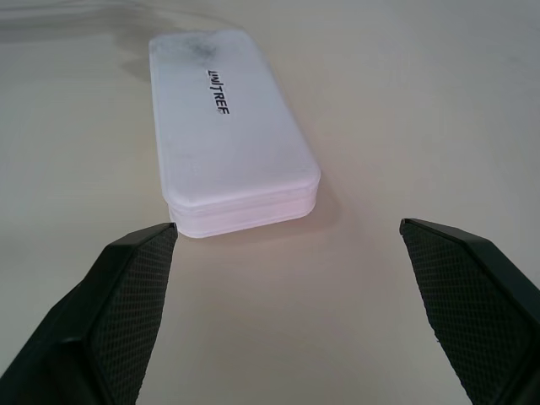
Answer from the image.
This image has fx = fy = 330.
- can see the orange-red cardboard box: No.
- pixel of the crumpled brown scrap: Not in the image.
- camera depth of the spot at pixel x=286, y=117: 17.5 centimeters.
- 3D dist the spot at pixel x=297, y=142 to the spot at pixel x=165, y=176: 6.5 centimeters.
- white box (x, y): x=224, y=135
